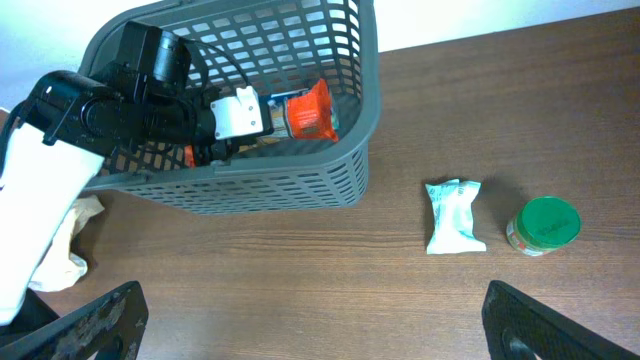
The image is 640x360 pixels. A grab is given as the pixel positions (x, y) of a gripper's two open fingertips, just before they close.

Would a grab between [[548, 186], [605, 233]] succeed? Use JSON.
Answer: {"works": false, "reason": "slips"}

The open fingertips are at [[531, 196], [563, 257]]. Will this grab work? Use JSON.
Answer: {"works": true}

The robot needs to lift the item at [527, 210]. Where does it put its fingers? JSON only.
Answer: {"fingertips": [[517, 202], [568, 252]]}

